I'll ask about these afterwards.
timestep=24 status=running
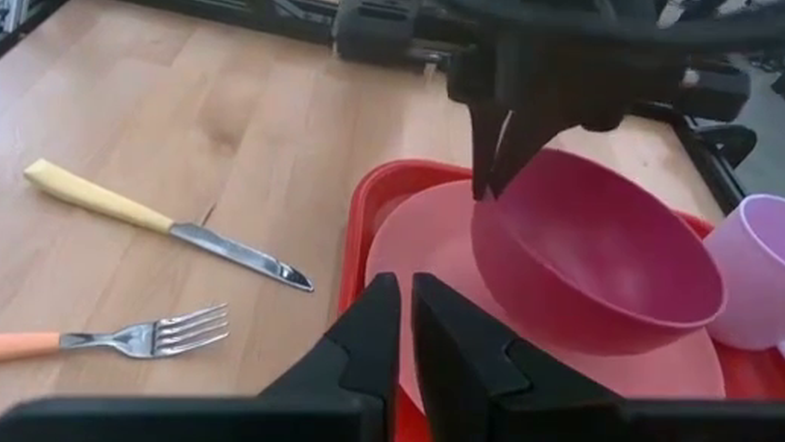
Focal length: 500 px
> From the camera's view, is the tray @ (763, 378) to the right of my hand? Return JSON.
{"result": true}
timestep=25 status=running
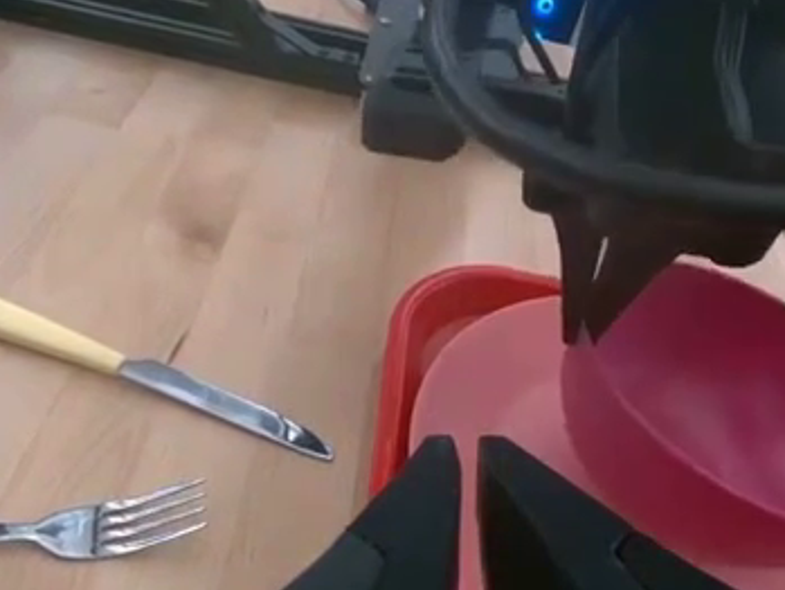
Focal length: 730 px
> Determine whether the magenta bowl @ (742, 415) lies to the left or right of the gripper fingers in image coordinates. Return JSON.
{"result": "right"}
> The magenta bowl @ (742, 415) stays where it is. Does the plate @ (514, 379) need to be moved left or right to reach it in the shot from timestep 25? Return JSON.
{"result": "right"}
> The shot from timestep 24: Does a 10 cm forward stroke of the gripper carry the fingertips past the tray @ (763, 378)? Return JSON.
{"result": false}
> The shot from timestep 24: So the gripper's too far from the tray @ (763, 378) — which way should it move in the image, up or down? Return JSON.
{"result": "down"}
